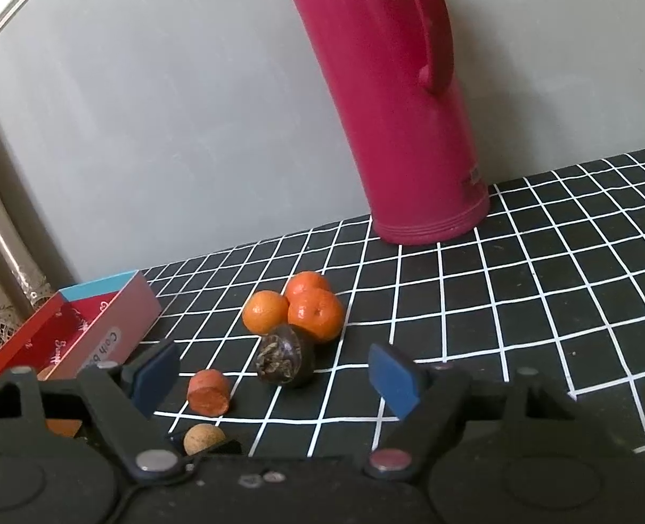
the spot at column 364, row 100 to the dark fruit at column 285, row 355 straight line:
8.9 inches.
farther one between the tan ball at column 204, row 437 and the spot at column 67, row 506:
The tan ball at column 204, row 437.
the dark fruit at column 285, row 355 observed depth:
10.4 inches.
range to the spot at column 364, row 100:
13.1 inches.
Euclidean the spot at column 236, row 308–the tan ball at column 204, row 437:
7.6 inches.
the spot at column 444, row 318 vs the spot at column 475, row 13 farther:
The spot at column 475, row 13.
